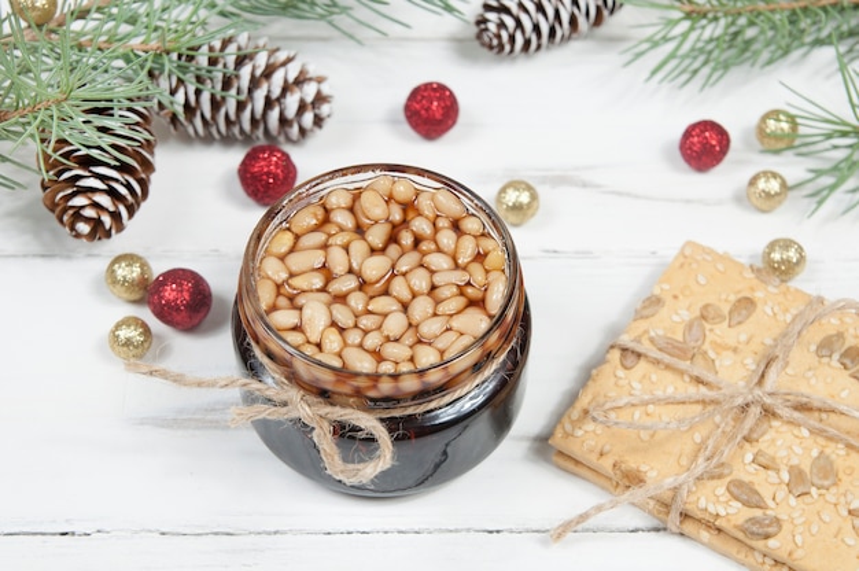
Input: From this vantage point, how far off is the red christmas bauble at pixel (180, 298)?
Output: ~534 mm
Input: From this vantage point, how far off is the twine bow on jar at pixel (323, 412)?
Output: ~467 mm
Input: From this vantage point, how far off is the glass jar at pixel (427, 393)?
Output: ~467 mm
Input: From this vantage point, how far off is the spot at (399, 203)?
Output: ~505 mm
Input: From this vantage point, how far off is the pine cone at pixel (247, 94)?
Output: ~572 mm
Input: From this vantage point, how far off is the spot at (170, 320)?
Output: ~537 mm
